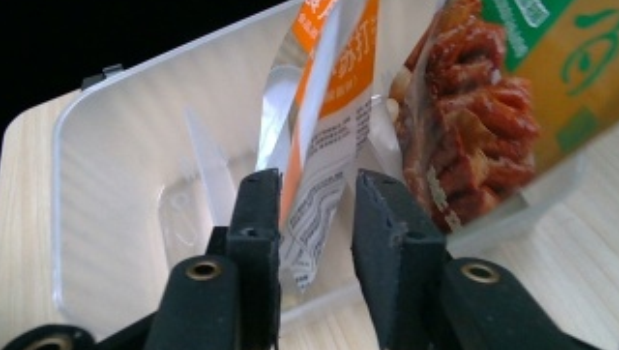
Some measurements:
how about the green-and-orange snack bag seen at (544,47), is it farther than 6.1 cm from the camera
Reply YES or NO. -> YES
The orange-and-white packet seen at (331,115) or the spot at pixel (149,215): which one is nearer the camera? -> the orange-and-white packet seen at (331,115)
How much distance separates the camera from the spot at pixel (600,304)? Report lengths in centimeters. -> 21.2 cm
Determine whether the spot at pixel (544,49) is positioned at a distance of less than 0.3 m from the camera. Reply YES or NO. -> YES
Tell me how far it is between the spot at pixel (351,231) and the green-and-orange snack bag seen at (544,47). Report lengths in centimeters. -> 14.1 cm
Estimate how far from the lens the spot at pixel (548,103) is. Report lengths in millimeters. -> 147 mm
